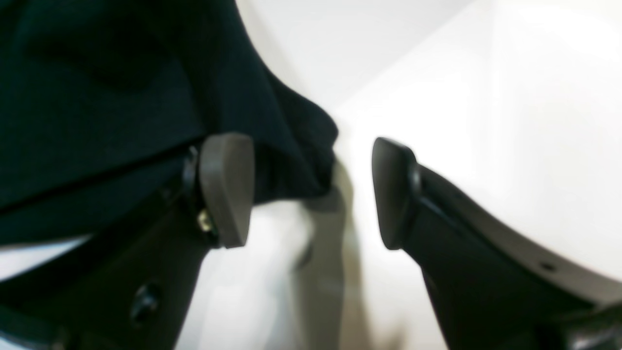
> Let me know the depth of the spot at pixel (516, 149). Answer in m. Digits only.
0.152
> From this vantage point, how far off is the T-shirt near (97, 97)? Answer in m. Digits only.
0.153
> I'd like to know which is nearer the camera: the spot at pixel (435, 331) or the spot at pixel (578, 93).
spot at pixel (435, 331)
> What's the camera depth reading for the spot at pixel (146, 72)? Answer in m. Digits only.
0.157
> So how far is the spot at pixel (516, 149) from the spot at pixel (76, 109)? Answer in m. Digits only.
0.253
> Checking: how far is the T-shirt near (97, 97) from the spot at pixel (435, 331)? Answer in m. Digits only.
0.229
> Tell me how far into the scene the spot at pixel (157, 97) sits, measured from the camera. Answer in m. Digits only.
0.157
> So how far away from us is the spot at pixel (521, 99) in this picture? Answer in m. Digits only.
0.159
